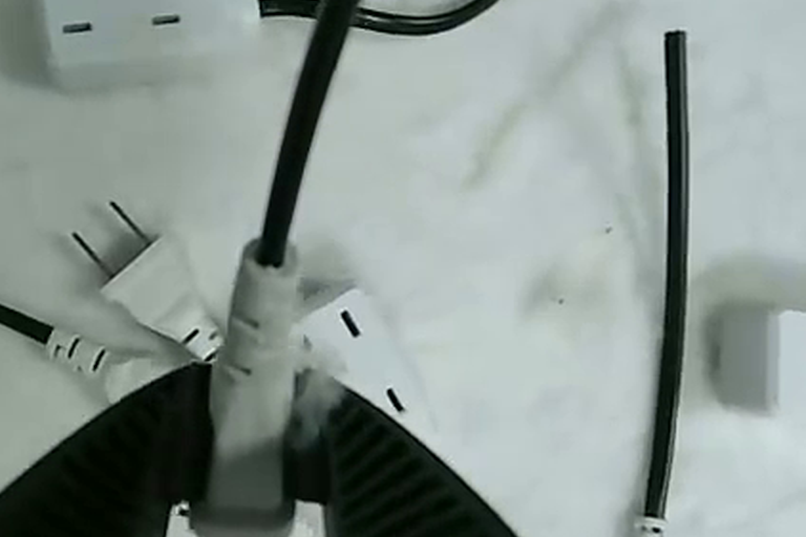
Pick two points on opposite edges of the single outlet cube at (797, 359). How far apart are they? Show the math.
True size ≈ 2.6 cm
Edge pixels: (791, 414), (803, 310)
Apparent size = √((803 - 791)² + (414 - 310)²) = 105 px
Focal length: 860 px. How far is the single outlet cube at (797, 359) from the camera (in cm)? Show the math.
Depth = focal length · true size / apparent size = 860 · 2.6 / 105 = 21.3 cm
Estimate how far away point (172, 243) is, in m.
0.217
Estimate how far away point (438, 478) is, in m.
0.109
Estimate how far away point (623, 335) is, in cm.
23.5
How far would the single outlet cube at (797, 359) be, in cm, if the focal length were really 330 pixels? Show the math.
Depth = focal length · true size / apparent size = 330 · 2.6 / 105 = 8.2 cm
